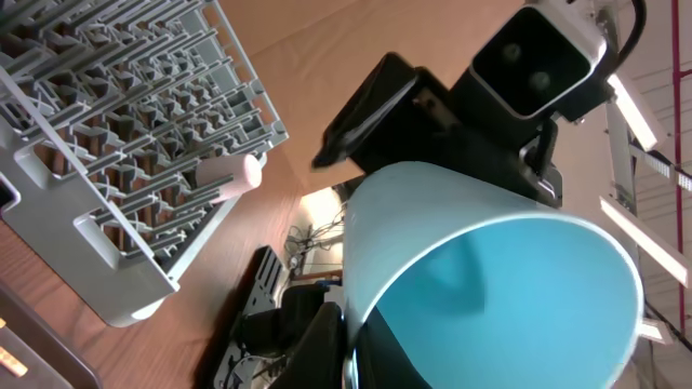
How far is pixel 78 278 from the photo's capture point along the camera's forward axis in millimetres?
350

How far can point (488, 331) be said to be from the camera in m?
0.124

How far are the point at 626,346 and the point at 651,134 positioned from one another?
3285mm

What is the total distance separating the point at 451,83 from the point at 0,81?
0.814m

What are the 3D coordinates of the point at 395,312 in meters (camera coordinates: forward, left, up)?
(0.135, -0.018, -0.045)

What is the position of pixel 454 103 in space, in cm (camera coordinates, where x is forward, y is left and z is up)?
(19.2, -5.8, 5.0)

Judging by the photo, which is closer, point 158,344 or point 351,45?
point 158,344

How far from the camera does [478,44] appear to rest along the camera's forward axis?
81.7cm

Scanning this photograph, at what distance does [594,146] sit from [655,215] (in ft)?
3.063

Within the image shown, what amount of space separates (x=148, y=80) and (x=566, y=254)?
60.8 cm

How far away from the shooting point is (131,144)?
1.321ft

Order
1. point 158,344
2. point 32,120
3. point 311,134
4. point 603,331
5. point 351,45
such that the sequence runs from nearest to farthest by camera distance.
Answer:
1. point 603,331
2. point 32,120
3. point 158,344
4. point 351,45
5. point 311,134

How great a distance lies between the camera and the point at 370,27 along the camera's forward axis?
820 mm

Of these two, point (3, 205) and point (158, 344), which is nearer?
point (3, 205)

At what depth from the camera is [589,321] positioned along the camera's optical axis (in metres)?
0.100

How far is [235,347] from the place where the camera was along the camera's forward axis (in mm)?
522

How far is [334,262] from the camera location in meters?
3.068
